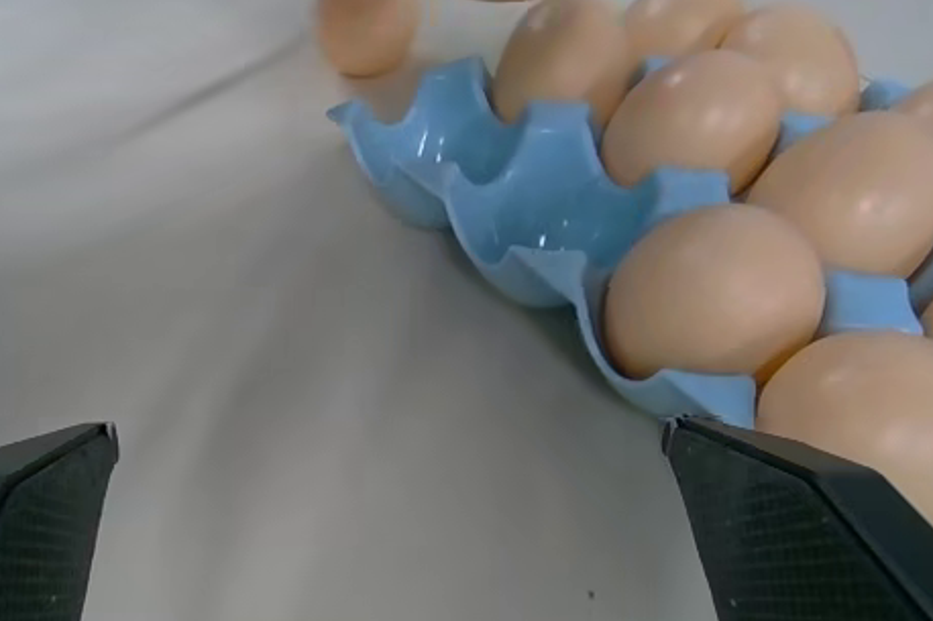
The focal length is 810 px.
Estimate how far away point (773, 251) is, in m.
0.167
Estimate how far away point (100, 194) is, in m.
0.265
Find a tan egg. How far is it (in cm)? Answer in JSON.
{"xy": [705, 110], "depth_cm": 20.9}
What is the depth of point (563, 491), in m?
0.182
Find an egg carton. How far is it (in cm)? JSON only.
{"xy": [530, 202], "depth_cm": 22.3}
